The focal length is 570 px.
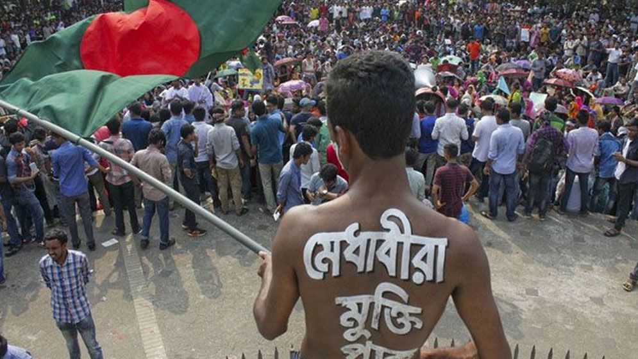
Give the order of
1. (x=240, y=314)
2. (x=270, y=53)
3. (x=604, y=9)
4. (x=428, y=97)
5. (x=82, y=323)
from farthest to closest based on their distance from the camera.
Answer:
(x=604, y=9) > (x=270, y=53) > (x=428, y=97) > (x=240, y=314) > (x=82, y=323)

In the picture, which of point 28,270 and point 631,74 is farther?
point 631,74

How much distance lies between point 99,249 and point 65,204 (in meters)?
0.76

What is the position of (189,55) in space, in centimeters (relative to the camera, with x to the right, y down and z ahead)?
(-102, -97, 447)

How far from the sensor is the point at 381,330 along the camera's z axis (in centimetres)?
189

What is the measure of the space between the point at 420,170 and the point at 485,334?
722cm

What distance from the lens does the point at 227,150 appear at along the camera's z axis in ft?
26.6

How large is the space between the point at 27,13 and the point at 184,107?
21024 millimetres

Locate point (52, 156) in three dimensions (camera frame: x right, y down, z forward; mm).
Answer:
(-3317, -284, 7102)

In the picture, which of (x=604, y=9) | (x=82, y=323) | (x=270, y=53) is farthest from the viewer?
(x=604, y=9)

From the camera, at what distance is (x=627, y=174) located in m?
7.72

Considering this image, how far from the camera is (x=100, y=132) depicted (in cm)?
830

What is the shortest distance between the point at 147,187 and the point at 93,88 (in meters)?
3.66

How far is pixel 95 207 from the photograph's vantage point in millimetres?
8867

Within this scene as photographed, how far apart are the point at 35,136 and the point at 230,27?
4749 mm

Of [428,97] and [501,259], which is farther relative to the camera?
[428,97]

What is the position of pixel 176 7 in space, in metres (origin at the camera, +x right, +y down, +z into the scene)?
(-1.11, -1.34, 4.45)

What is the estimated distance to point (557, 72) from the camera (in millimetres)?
13875

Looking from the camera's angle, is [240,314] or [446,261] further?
[240,314]

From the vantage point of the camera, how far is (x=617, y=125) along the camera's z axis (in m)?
9.59

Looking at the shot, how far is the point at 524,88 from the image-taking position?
13.5 meters

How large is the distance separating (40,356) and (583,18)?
23712 millimetres

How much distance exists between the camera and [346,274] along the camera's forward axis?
1.84 m
